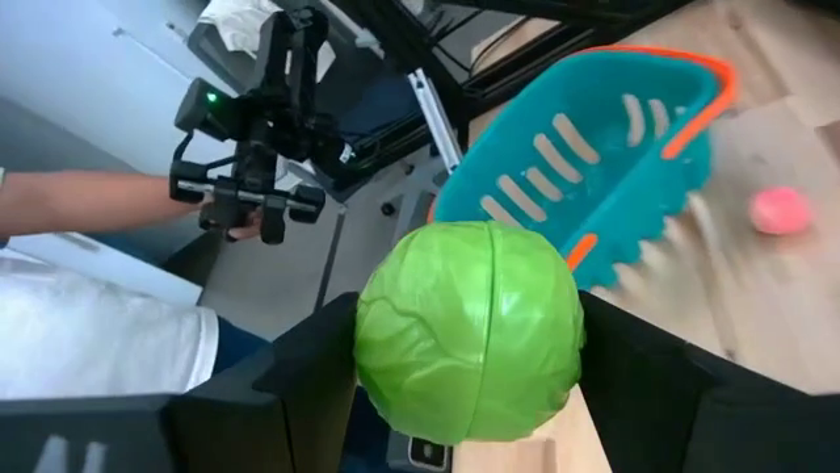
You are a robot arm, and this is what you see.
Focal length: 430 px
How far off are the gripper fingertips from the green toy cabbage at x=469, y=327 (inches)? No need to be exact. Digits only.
1
